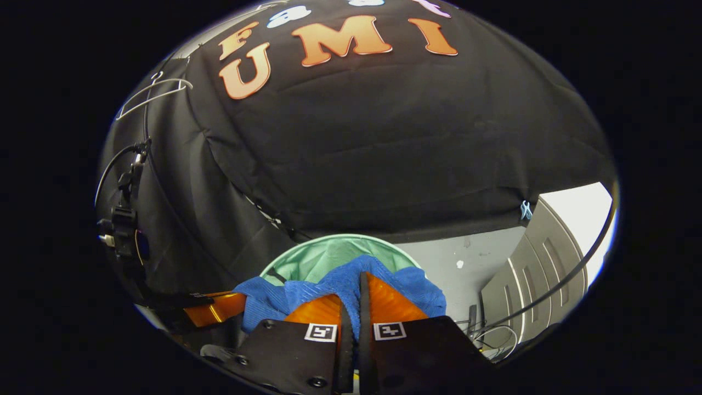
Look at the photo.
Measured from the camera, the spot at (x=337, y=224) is 102.2 cm away.
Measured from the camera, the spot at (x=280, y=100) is 57.8 cm away.
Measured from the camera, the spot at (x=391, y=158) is 71.8 cm away.
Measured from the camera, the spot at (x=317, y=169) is 79.5 cm away.
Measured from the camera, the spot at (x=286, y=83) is 52.1 cm away.
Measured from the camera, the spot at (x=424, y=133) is 62.2 cm away.
